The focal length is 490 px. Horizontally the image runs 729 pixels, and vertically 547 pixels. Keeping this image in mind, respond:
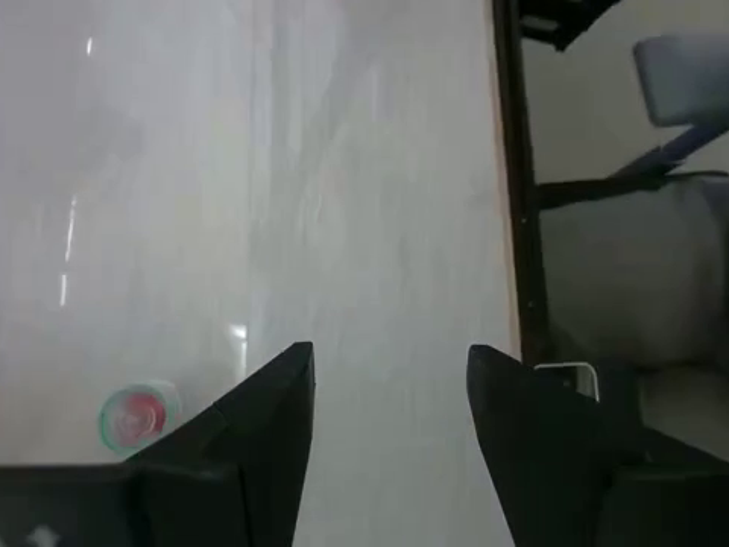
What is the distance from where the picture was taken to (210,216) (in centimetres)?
24.1

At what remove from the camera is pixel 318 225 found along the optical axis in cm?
25.9

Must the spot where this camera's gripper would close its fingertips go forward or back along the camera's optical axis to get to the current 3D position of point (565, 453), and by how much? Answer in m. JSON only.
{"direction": "back", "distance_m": 0.041}

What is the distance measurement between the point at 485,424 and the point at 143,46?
0.250 metres

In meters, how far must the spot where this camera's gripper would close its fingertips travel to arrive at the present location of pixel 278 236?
0.155

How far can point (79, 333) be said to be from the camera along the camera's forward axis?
0.690 ft

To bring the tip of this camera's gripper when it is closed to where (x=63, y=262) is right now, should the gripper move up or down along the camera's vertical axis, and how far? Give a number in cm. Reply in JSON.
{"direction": "up", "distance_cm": 2.5}

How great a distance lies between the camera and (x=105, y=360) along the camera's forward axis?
0.695ft

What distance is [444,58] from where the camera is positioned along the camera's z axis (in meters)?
0.311

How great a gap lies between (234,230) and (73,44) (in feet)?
0.392

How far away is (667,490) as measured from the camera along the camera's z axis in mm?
50

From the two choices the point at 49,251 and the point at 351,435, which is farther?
the point at 351,435

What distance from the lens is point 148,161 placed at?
236 millimetres

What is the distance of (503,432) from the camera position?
3.47 inches

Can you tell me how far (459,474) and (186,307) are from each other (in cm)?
16.3

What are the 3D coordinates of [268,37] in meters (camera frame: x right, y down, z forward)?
(-0.054, -0.132, 0.272)

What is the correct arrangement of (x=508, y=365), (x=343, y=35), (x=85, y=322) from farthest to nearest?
1. (x=343, y=35)
2. (x=85, y=322)
3. (x=508, y=365)

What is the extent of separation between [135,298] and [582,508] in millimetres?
206

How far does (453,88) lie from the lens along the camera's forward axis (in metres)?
0.309

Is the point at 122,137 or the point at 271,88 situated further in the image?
the point at 271,88

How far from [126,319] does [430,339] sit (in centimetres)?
15.2

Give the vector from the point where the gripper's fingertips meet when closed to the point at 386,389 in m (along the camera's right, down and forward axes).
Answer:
(0.004, 0.040, 0.144)

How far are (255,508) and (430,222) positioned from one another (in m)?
0.234

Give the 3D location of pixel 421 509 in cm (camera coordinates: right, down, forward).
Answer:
(2.9, 11.9, 24.7)

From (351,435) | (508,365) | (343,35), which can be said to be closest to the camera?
(508,365)

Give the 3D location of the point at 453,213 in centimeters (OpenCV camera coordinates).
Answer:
(5.1, -3.5, 28.9)

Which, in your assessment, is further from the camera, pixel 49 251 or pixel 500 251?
pixel 500 251
